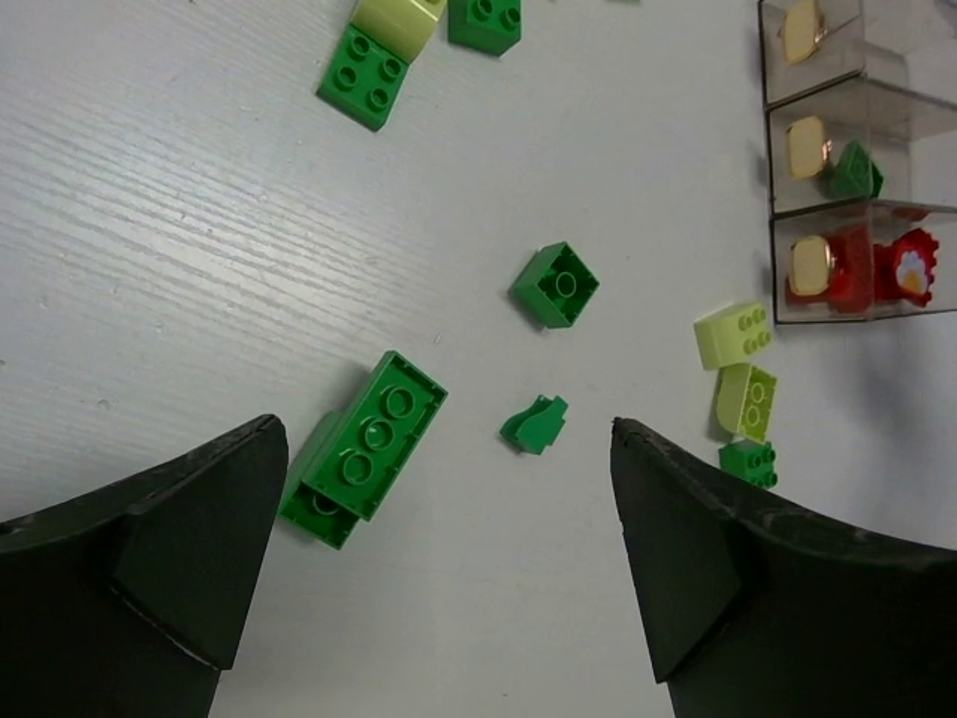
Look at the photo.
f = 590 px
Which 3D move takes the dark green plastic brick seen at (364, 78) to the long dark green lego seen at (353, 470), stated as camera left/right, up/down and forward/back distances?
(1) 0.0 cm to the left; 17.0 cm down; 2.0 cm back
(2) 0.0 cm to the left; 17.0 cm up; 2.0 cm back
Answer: 1
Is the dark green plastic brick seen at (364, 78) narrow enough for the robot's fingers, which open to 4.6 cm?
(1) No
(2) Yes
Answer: 2
